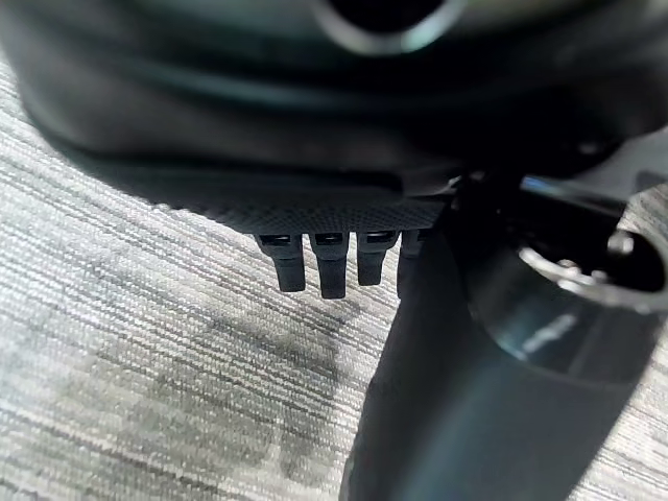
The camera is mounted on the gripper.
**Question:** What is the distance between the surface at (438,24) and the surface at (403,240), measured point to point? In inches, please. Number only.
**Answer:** 3.1

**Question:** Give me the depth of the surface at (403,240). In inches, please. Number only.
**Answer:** 4.5

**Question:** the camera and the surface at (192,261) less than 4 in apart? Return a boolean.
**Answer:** false

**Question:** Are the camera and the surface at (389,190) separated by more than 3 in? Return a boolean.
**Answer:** false

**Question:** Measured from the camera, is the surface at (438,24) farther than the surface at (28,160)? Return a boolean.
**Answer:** false

